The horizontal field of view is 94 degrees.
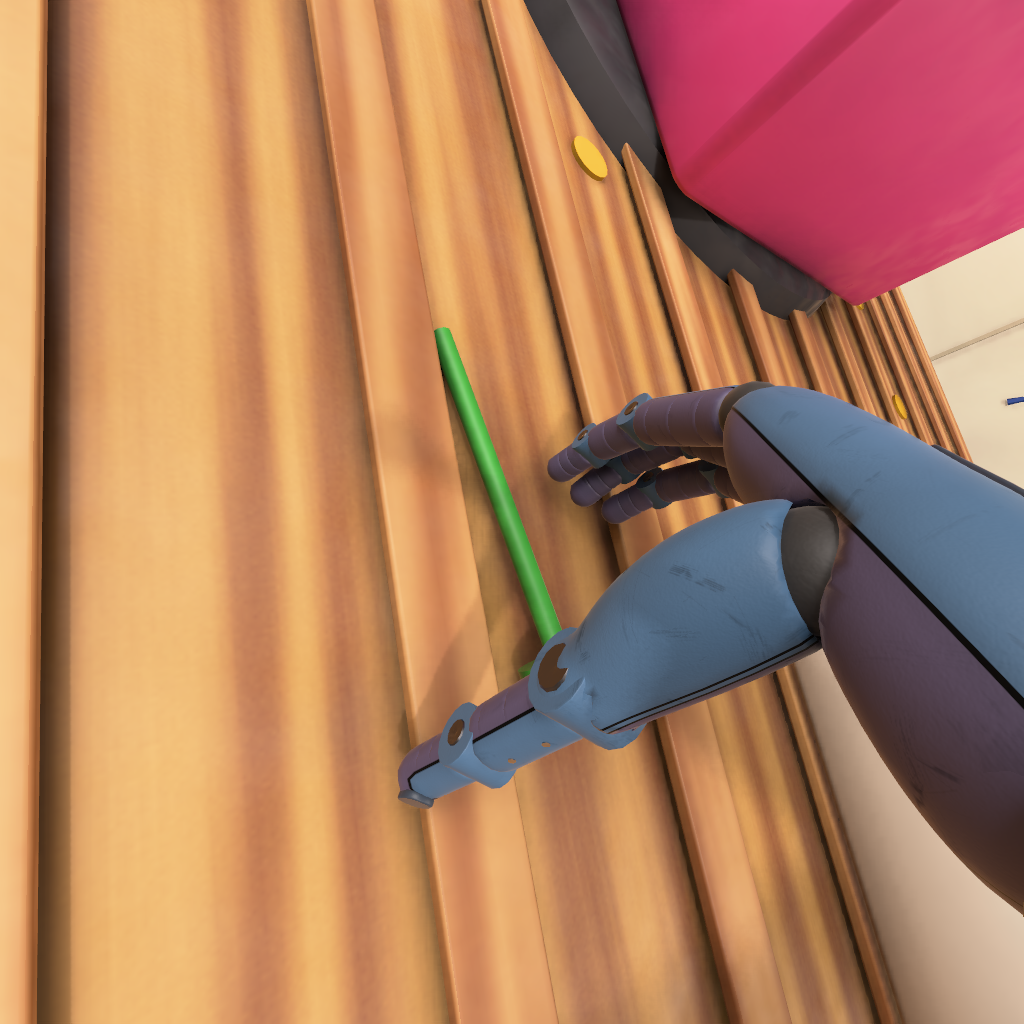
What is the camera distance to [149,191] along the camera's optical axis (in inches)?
6.67

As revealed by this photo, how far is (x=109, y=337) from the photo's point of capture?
150 mm

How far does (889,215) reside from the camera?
0.45m

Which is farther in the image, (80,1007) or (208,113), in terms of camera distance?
(208,113)

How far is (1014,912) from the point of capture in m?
0.23

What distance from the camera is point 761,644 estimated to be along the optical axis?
0.259 feet

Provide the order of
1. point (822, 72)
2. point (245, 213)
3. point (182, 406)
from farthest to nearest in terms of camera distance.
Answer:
point (822, 72) > point (245, 213) > point (182, 406)

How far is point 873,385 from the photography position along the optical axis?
0.69 meters

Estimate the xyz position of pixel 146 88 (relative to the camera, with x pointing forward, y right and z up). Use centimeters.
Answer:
(17.9, -13.8, 16.0)

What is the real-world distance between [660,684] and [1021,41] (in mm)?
489

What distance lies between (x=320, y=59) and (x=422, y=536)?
229mm

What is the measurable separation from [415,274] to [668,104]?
1.035ft

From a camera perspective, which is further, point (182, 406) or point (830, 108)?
point (830, 108)

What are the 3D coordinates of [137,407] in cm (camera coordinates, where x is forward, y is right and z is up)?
(14.9, -11.7, 3.3)

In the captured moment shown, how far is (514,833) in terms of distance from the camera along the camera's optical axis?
16.8cm

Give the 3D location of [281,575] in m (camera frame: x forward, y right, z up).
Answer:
(0.159, -0.077, -0.021)

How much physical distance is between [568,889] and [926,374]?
115.6 centimetres

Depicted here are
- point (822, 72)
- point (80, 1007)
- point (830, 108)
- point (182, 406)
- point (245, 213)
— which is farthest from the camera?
point (830, 108)

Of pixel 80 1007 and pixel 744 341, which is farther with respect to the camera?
pixel 744 341

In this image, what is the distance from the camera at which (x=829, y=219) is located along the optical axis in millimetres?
436

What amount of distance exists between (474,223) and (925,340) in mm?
1512

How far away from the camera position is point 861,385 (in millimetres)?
602

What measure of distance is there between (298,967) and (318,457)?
155 millimetres
